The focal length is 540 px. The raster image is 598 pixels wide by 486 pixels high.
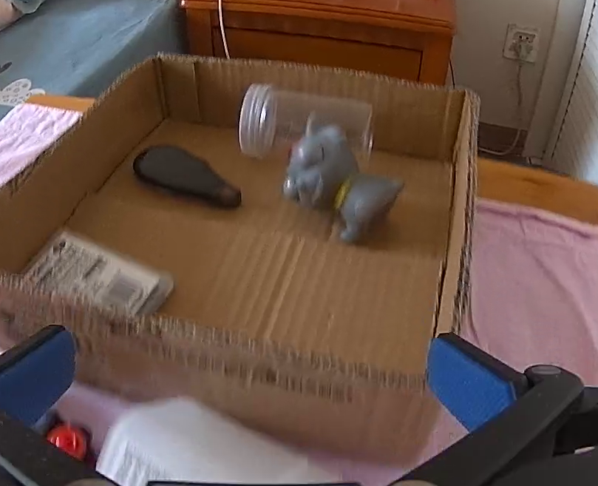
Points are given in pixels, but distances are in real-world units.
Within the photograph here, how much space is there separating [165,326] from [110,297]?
93mm

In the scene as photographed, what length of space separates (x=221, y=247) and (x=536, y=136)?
1.22m

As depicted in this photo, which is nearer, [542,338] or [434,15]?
[542,338]

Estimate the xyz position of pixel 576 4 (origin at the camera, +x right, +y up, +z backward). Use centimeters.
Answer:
(65.0, 52.8, -106.3)

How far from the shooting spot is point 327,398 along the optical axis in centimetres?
21.3

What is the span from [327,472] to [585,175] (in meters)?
1.00

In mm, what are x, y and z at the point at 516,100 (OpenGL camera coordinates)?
(558, 351, -1293)

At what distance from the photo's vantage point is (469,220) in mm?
265

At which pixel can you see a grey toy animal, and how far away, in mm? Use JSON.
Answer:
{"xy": [335, 180], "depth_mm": 324}

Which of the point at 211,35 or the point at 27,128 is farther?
the point at 211,35

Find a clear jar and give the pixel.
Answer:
[272,124]

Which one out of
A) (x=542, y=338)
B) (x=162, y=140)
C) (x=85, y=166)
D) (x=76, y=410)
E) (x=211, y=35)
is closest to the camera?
(x=76, y=410)

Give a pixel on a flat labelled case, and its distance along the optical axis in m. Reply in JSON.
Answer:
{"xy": [101, 272], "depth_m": 0.302}

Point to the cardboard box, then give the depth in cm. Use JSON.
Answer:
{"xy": [197, 356], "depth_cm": 21.9}

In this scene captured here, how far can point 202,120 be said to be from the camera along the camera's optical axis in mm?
437

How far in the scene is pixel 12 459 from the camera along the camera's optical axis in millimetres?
60

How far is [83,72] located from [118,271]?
544 millimetres

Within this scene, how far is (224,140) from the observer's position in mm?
422

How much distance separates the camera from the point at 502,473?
0.07 m

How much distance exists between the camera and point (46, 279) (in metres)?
0.30

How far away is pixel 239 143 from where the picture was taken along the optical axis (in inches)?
15.16
